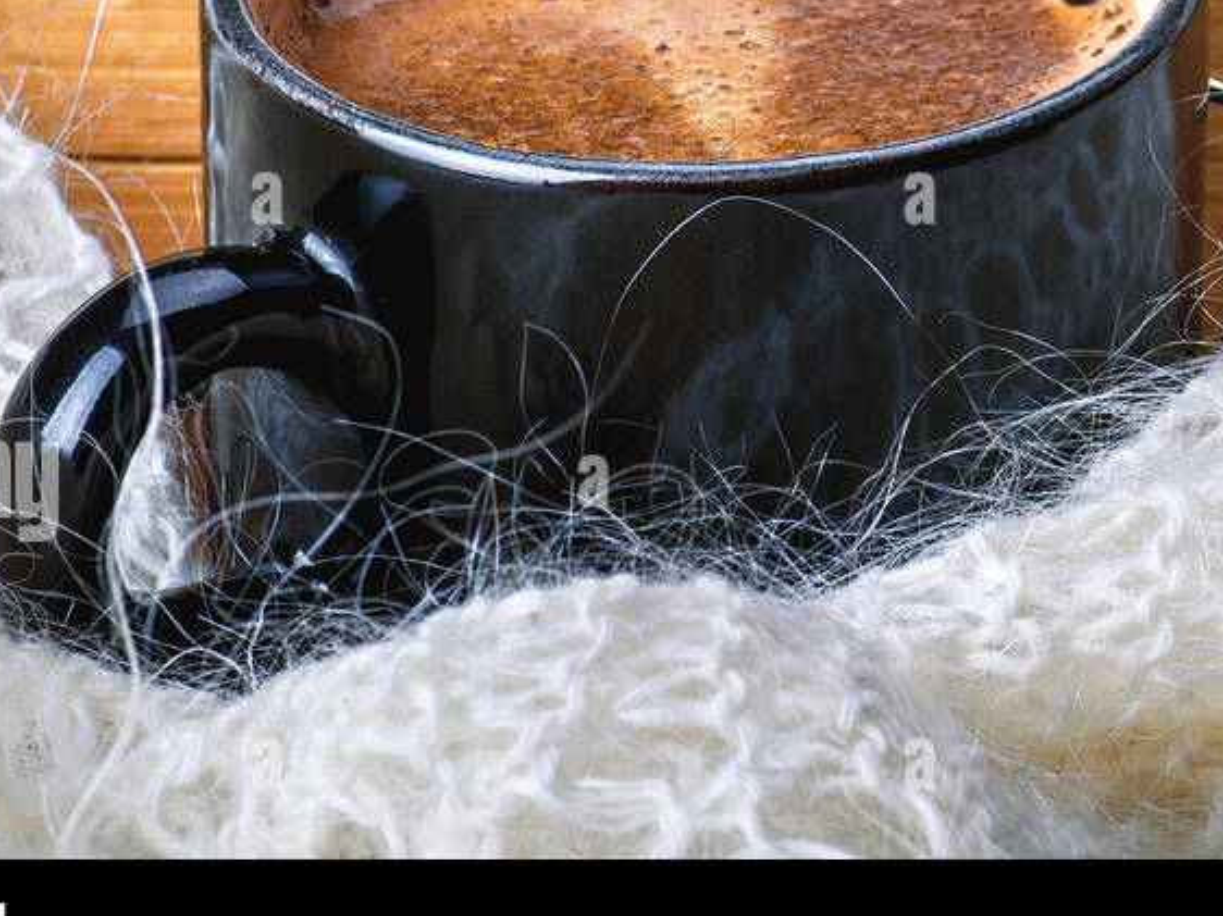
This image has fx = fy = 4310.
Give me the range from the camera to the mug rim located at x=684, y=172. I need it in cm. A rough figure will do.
Roughly 27 cm
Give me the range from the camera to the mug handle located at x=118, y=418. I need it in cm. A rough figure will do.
Roughly 27 cm
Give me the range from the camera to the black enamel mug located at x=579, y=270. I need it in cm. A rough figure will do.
Roughly 27 cm
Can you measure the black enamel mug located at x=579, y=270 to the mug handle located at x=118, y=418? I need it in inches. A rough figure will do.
Roughly 1 in
